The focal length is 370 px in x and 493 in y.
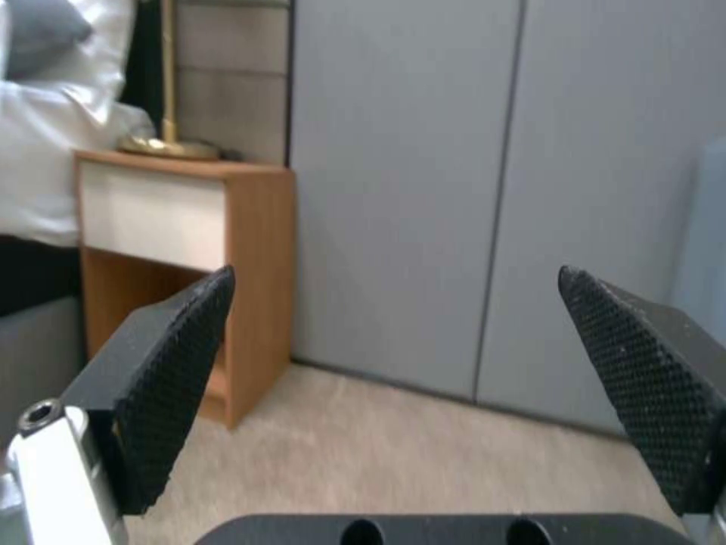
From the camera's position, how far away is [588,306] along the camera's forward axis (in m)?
0.105

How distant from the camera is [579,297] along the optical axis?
0.110m

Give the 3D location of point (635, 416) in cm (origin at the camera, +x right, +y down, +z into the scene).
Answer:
(6.5, 2.6, 8.9)

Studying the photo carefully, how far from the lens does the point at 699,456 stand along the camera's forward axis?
0.072 metres

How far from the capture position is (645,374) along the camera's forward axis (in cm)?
8.4

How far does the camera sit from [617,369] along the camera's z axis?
0.094 metres

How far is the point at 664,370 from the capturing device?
7.9cm

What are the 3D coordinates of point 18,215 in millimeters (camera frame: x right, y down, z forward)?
(-494, -60, 523)

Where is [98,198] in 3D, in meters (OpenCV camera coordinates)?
(-0.448, -0.092, 0.618)

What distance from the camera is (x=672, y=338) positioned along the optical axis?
0.265 feet

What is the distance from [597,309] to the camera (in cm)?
10.1

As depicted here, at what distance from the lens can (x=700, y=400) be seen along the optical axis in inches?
2.82
